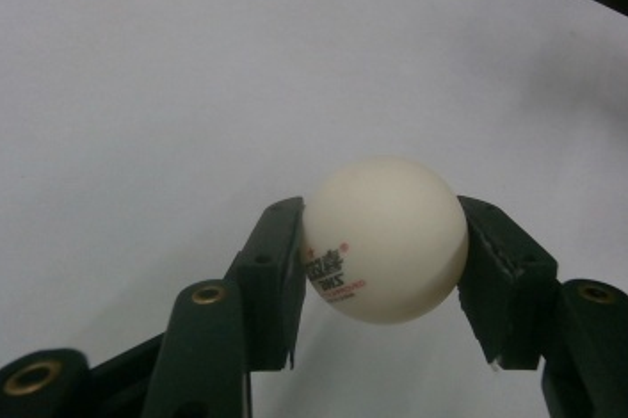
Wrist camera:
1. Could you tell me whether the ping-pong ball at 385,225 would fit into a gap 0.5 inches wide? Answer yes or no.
No.
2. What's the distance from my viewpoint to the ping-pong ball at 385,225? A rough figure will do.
3 inches.
